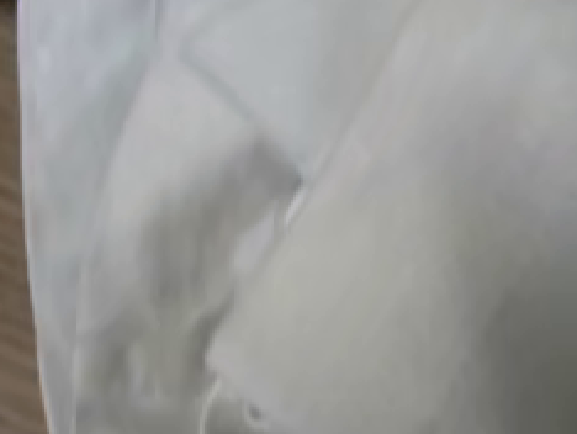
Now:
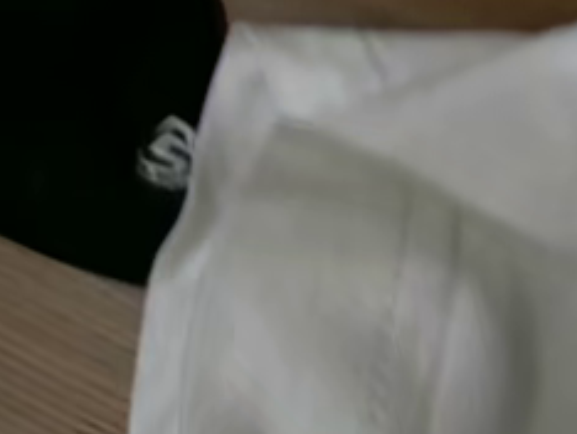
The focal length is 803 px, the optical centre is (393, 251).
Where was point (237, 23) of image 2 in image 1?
out of view
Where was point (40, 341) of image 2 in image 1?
out of view
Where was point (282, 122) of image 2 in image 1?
out of view
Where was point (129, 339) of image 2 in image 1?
out of view
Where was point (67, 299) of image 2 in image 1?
out of view
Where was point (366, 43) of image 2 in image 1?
out of view
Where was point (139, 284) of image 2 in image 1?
out of view
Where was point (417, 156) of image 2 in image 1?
out of view
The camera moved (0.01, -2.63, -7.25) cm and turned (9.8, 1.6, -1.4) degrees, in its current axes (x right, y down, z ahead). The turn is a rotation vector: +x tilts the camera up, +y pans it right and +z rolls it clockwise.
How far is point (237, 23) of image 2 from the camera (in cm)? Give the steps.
Same point in image 1: out of view, so can't triangulate
Depth by eye ~ 19.6 cm
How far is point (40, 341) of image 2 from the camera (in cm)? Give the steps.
Same point in image 1: out of view, so can't triangulate
Depth by eye ~ 19.2 cm
